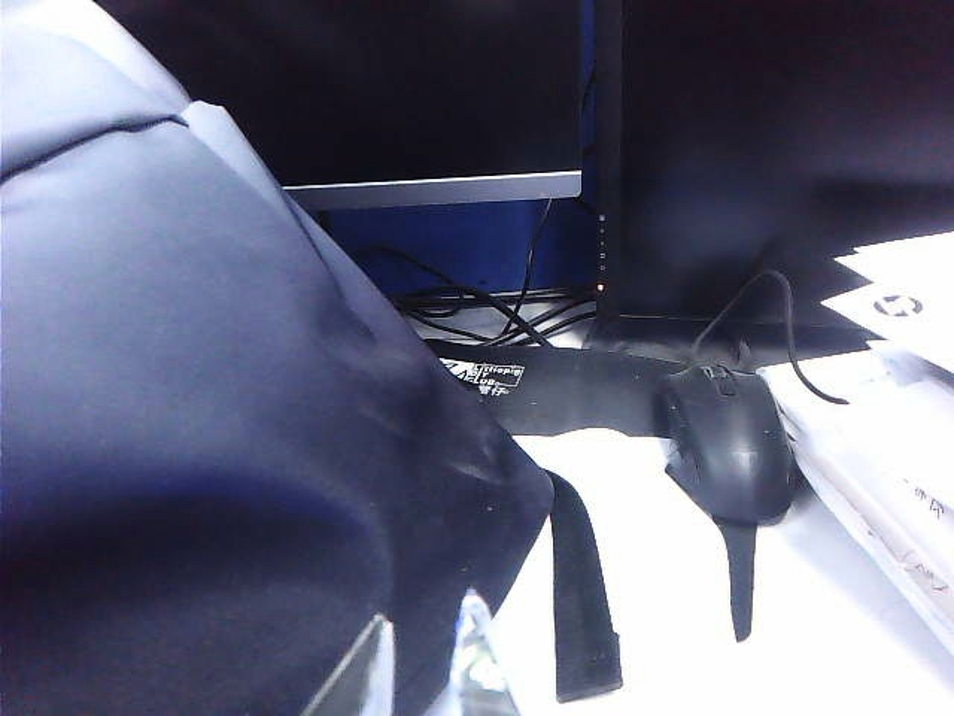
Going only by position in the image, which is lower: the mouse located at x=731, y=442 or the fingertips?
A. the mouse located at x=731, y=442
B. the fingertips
B
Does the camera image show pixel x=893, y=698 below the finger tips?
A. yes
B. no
A
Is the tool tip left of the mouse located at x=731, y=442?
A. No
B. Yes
B
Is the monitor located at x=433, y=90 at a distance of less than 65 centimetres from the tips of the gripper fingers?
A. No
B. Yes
B
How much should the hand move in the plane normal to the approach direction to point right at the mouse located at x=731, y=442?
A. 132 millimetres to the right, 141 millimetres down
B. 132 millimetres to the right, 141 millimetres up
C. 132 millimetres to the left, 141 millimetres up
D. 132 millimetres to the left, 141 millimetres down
A
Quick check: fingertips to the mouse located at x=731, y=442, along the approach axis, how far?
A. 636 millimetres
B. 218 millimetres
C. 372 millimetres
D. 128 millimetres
B
